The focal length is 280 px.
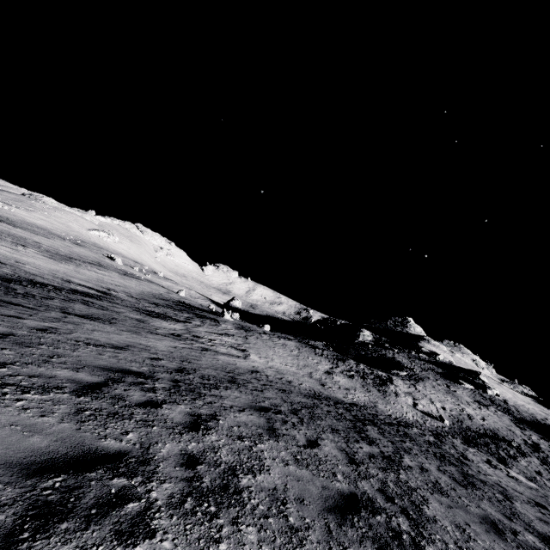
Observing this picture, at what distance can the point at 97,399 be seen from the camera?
5039 mm

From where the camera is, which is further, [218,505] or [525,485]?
[525,485]

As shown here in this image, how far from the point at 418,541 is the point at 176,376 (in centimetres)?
677

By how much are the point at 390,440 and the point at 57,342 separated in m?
11.7

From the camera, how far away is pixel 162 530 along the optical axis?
2.74 metres

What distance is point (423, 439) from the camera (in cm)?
1331

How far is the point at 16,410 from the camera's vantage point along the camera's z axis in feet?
12.5

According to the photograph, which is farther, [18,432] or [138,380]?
[138,380]

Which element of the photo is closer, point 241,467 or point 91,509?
point 91,509

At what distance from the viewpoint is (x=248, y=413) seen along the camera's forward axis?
24.6 feet

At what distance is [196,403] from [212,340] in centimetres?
1315

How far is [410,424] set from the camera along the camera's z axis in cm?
1733

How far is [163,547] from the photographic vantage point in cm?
255

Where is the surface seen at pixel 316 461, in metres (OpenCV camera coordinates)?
(0.91, 4.04, 5.98)

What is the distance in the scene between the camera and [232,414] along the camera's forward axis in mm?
6934

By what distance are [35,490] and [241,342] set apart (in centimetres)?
2058

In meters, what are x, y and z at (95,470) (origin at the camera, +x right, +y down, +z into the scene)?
(-2.10, 2.29, 3.22)

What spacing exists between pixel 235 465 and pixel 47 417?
2876 millimetres

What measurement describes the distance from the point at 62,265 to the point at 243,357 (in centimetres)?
2043

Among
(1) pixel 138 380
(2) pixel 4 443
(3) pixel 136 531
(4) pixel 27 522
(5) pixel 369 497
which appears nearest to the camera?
(4) pixel 27 522

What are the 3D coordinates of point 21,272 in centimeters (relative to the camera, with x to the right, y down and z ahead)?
(-1442, -12, 1566)

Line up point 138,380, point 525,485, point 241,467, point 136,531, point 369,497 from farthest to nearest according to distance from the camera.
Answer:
1. point 525,485
2. point 138,380
3. point 369,497
4. point 241,467
5. point 136,531

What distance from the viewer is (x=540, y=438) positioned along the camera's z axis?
24484mm
